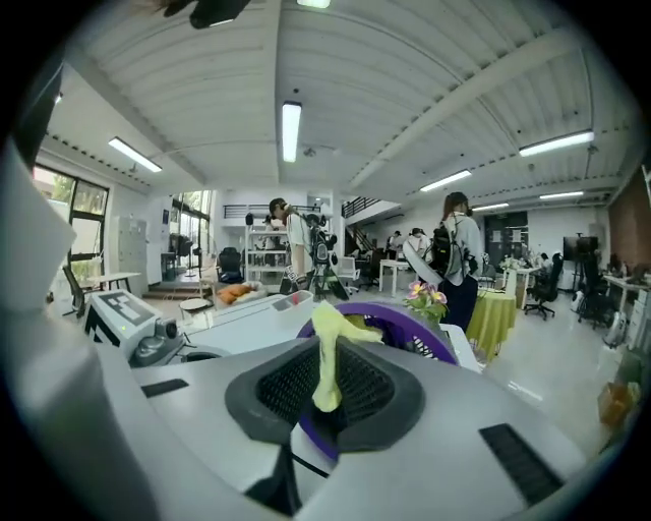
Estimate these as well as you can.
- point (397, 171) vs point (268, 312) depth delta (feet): 8.2
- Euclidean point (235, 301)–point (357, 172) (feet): 12.2
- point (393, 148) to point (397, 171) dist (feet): 3.5
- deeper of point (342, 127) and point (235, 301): point (235, 301)
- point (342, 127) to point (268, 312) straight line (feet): 8.7
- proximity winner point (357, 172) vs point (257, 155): point (257, 155)
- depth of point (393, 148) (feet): 7.0
